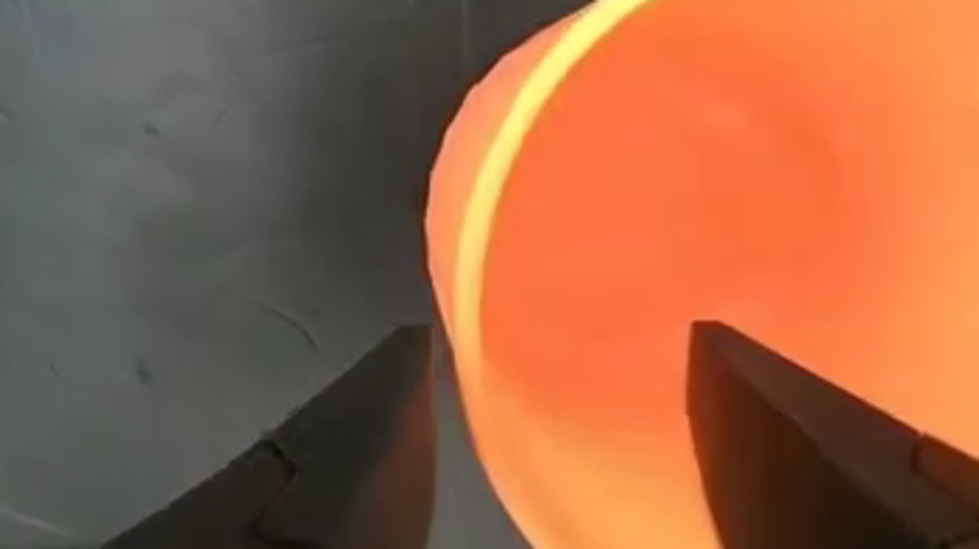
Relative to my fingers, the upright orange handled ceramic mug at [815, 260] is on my right.
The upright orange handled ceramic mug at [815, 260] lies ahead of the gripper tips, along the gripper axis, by 47 mm.
